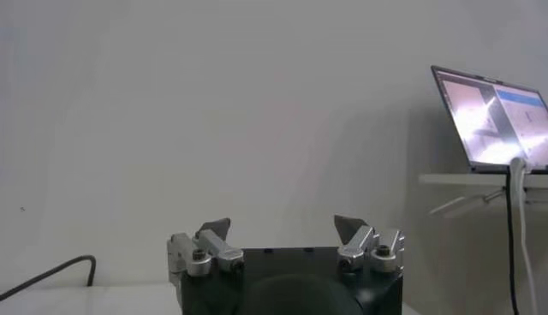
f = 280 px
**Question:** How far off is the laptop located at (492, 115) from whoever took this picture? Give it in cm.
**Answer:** 63.4 cm

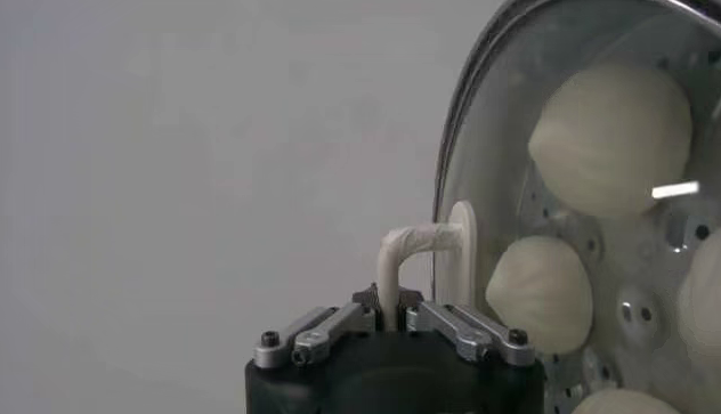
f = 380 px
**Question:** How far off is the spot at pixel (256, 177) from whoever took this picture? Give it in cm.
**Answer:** 53.2 cm

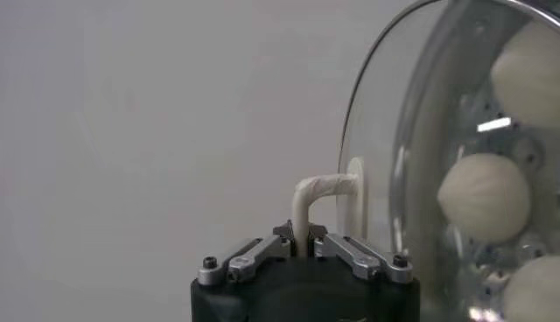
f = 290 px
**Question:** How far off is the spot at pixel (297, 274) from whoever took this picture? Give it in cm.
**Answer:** 15.0 cm

